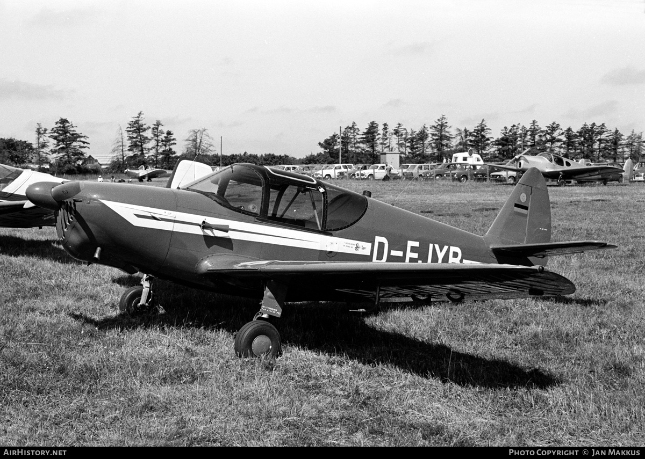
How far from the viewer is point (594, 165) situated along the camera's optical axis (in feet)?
120

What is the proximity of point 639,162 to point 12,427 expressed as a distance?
80.0 m

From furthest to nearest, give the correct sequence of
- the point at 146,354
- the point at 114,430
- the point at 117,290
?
the point at 117,290
the point at 146,354
the point at 114,430

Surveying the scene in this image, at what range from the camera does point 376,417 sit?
385 centimetres

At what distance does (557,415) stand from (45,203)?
16.1 feet

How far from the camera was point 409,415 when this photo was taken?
3912 mm

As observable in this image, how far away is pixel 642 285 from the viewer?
7758mm

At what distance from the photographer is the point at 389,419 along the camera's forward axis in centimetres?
381

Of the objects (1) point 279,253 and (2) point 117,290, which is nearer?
(1) point 279,253

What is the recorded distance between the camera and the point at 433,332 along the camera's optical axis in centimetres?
586

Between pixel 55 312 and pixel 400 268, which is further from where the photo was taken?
pixel 55 312

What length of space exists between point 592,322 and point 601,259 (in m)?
4.15

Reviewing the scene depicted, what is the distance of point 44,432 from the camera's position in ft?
11.2

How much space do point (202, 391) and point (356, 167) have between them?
167 ft

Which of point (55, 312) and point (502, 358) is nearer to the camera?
point (502, 358)

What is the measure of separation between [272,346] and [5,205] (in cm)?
752

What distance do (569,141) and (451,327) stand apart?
78.5 metres

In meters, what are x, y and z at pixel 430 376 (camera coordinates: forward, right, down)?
(4.61, 0.93, 1.27)

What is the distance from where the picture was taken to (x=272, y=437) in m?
3.51

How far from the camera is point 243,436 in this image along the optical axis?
3518 mm

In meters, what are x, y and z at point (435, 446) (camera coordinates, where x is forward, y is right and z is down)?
(3.48, 0.73, 1.42)

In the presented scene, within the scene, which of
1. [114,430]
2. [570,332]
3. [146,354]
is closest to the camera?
[114,430]

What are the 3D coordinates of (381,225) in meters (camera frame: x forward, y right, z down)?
(6.09, 0.68, -0.04)
